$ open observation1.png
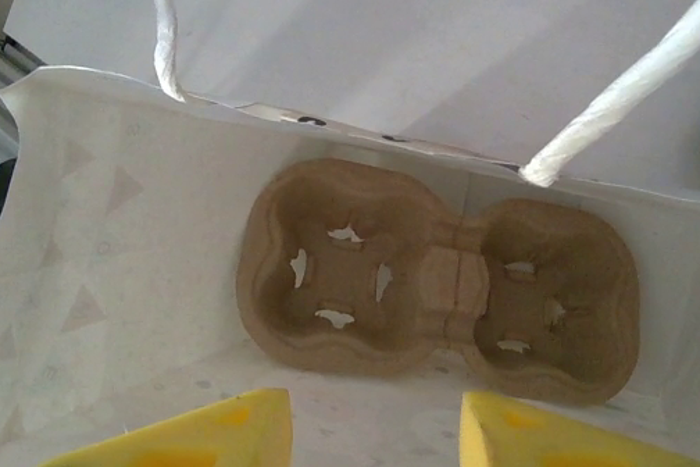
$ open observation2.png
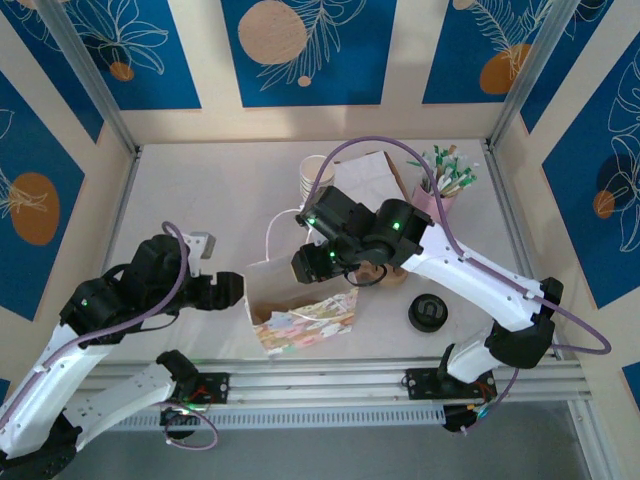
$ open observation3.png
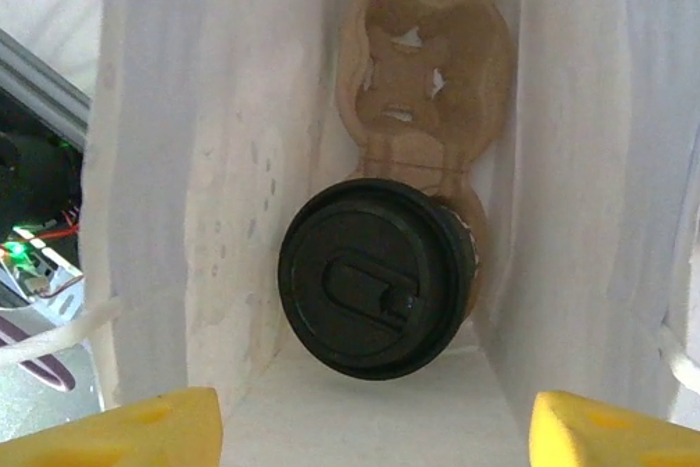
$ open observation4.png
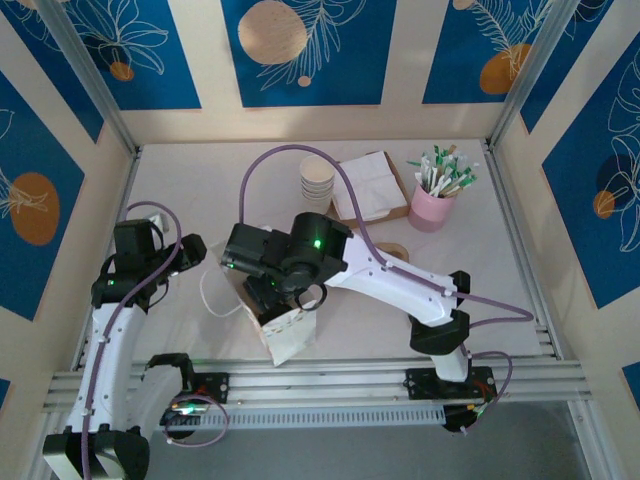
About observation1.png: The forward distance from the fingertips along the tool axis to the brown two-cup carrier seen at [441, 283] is 171mm.
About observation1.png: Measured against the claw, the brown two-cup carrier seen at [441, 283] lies right.
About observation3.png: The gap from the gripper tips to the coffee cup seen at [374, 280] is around 128mm.
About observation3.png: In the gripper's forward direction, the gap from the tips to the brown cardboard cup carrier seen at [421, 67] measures 277mm.
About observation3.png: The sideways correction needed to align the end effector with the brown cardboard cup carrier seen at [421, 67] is 29mm right.
